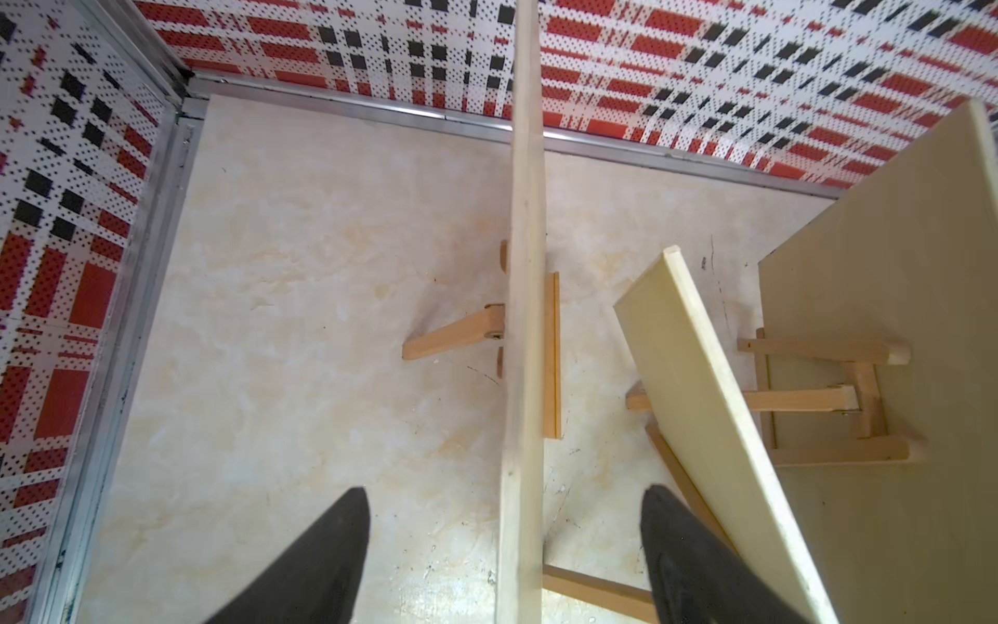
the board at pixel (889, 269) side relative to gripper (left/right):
right
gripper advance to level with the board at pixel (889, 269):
213 mm
